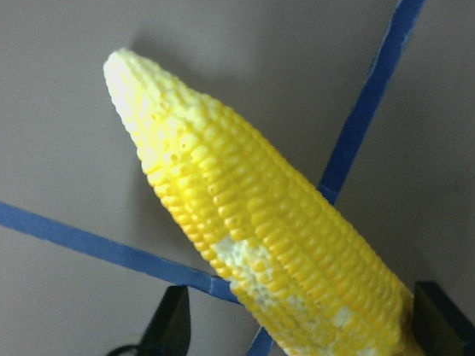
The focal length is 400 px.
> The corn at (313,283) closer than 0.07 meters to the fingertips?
Yes
